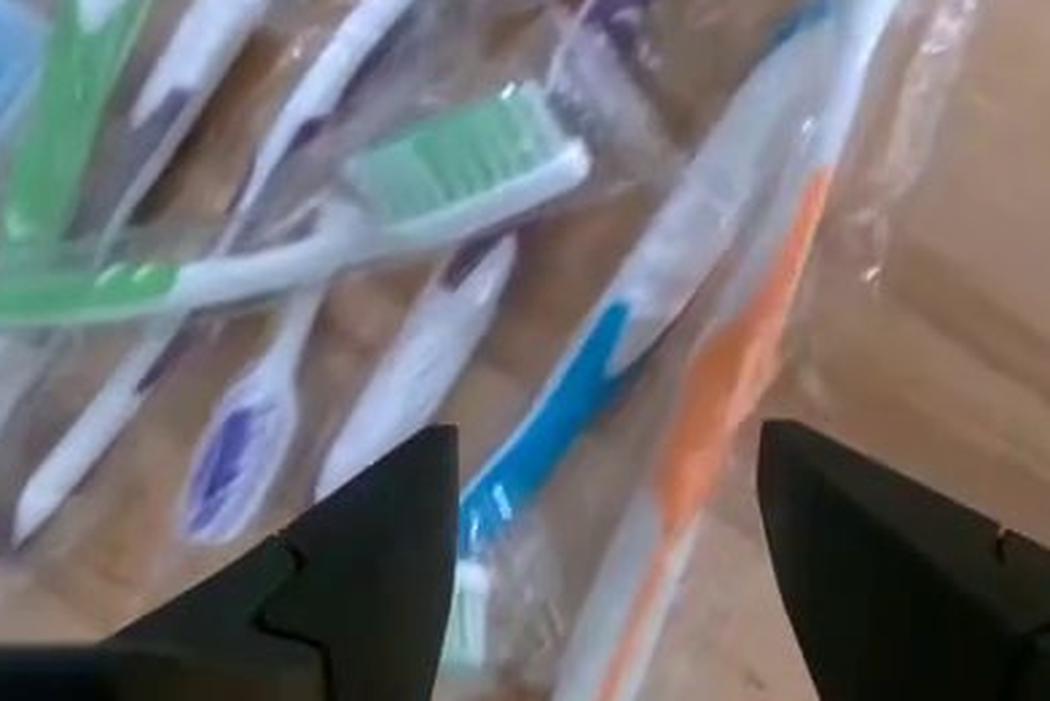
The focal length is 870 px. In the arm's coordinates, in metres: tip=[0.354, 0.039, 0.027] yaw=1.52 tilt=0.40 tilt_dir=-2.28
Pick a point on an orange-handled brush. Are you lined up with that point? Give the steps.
Orange-handled brush: pixel (699, 452)
Going straight down, the gripper lands at: (670, 396)
Error right in the picture ~ 0.005 m
Error up in the picture ~ -0.009 m
Picture right, in the arm's axes = (cos(yaw), sin(yaw)) = (cos(1.52), sin(1.52)) = (0.051, 0.999)
Picture up, in the arm's axes = (-sin(yaw), cos(yaw)) = (-0.999, 0.051)
Move = error right * picture right + error up * picture up = 0.005 * (0.051, 0.999) + (-0.009) * (-0.999, 0.051) = (0.009, 0.005) m
New position = tip + move = (0.354, 0.039) + (0.009, 0.005) = (0.363, 0.044) m
Distance to move = sqrt(0.009**2 + 0.005**2) = 0.010 m
Lined up (within 0.02 m)? 0.010 < 0.02, so yes
